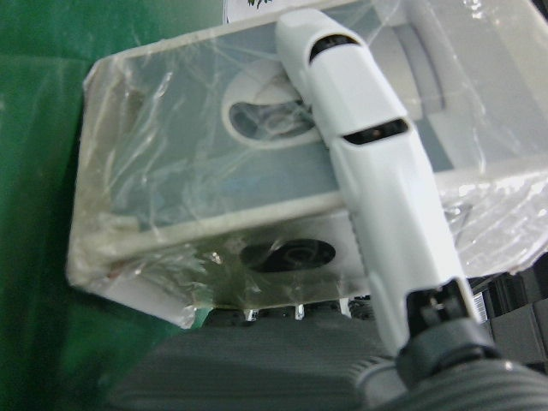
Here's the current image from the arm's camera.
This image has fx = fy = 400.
* **depth reading for the box at column 214, row 187:** 11.9 centimeters.
* **pixel column 8, row 254 depth:** 11.5 centimeters.
* **farthest of pixel column 285, row 140 and pixel column 438, row 354:** Pixel column 285, row 140.
* **sensor-to-pixel column 495, row 186 distance:** 11.0 centimeters.
* **nearest to cam (pixel column 371, row 287|pixel column 66, row 161):** Pixel column 371, row 287.
* **depth reading for pixel column 6, row 126:** 11.5 centimeters.
* **3D dist the box at column 214, row 187 to pixel column 438, row 354:** 7.6 centimeters.
